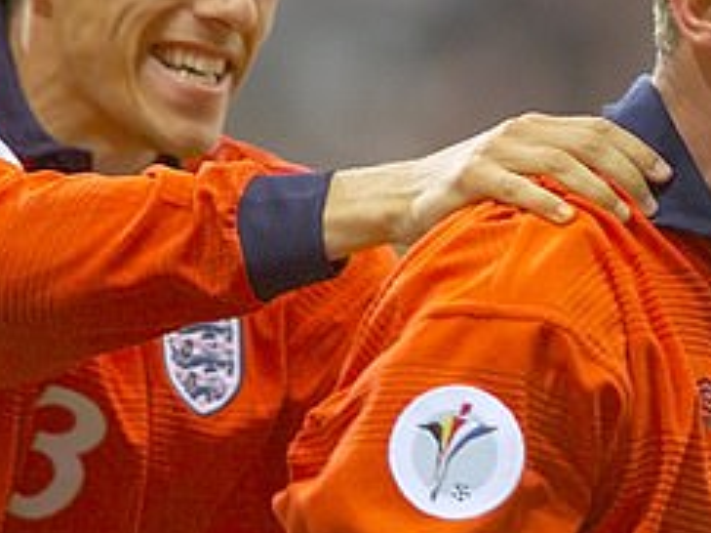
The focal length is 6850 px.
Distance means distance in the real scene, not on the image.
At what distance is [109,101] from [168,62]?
0.32 feet

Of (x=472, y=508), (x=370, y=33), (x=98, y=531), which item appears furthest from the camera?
(x=370, y=33)

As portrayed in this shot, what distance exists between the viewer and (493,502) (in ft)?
23.3

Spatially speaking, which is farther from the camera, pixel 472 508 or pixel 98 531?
pixel 98 531

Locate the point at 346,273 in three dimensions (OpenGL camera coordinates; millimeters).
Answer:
(-13, -10, -9761)

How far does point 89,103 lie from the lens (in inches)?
376

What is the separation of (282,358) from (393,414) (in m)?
2.47

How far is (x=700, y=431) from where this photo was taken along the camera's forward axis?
24.9ft

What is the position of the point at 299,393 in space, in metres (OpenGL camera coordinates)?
(-0.08, -0.18, -9.63)

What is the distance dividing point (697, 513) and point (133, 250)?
84 centimetres

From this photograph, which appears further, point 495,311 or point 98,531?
point 98,531

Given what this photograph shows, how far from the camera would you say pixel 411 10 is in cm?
2743

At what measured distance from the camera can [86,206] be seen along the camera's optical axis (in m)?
8.10

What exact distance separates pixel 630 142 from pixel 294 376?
1.82 metres

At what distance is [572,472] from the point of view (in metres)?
7.23

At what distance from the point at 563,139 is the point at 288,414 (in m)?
1.89

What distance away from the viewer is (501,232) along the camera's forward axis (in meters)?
7.51

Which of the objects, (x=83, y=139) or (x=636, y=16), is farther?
(x=636, y=16)

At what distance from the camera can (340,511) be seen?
7.15m

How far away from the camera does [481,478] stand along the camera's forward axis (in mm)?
7108

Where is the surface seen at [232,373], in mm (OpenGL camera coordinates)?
(-171, -149, -9537)

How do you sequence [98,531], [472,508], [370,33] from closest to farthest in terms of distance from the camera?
[472,508]
[98,531]
[370,33]

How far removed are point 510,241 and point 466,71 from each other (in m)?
19.5
